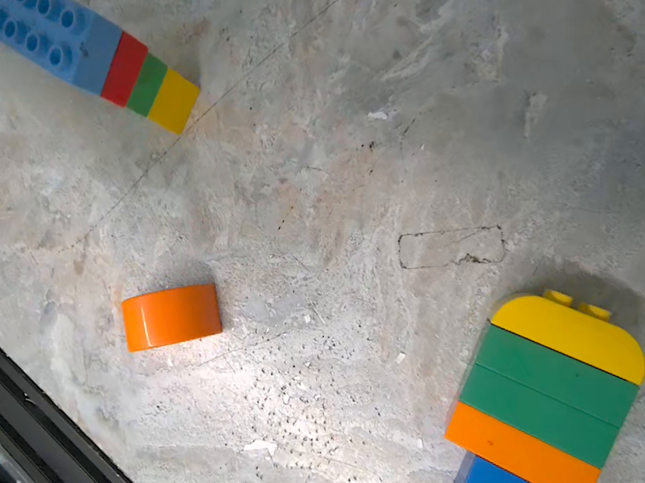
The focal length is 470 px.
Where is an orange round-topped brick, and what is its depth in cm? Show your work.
Pixel: (175, 315)
Endpoints: (125, 326), (218, 306)
Span in the image = √((218 − 125)² + (326 − 306)²) = 95 px
Actual span ≈ 6.0 cm
Distance from the camera = focal length × actual span / span in the image = 470 × 6.0 / 95 = 29.7 cm
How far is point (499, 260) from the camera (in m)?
0.255
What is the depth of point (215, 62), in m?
0.318
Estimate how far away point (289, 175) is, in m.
0.299
